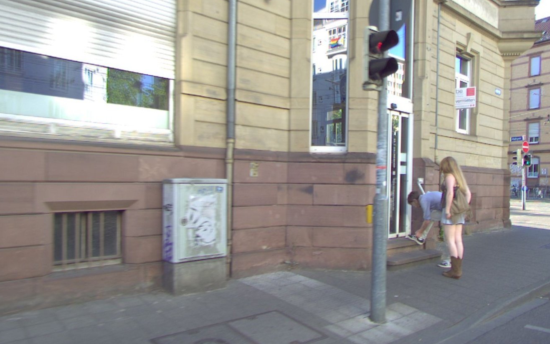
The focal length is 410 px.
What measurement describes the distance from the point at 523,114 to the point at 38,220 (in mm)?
54204

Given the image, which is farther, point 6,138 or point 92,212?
point 92,212

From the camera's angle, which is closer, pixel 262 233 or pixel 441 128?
pixel 262 233

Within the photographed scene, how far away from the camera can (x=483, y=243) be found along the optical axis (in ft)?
30.0

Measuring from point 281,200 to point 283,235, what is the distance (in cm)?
53

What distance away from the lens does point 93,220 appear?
16.3 feet

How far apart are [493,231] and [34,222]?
10822 mm

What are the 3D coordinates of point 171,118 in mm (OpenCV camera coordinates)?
(-1400, -704, 5626)

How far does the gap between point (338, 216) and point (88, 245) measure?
355 centimetres

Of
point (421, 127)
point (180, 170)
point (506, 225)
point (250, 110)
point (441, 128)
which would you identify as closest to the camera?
point (180, 170)

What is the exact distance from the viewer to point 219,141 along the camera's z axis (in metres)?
5.86

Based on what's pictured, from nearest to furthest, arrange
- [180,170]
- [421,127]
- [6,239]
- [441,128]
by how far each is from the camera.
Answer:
[6,239]
[180,170]
[421,127]
[441,128]

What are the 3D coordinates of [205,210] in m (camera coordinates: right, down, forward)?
(-0.87, 0.47, 5.18)

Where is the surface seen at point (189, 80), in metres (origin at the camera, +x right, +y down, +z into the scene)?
(-1.14, -1.17, 5.53)

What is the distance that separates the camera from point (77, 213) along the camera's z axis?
4698 millimetres

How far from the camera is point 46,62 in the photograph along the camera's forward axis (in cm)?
459

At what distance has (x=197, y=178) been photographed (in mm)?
5104

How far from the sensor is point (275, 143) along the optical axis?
6.42m

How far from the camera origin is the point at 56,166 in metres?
4.43

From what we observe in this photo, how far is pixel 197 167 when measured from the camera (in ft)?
18.2

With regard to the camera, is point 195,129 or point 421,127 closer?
point 195,129

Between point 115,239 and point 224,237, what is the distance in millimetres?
1416

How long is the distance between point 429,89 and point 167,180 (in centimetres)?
517
